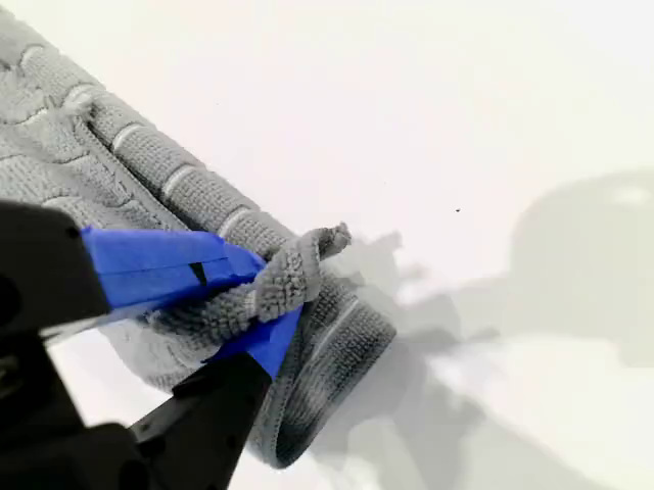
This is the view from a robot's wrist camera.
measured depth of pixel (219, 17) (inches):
6
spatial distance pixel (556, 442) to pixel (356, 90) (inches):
5
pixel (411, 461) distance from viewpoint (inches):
7
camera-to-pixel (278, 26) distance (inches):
6
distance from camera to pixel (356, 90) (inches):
6
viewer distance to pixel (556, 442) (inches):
6
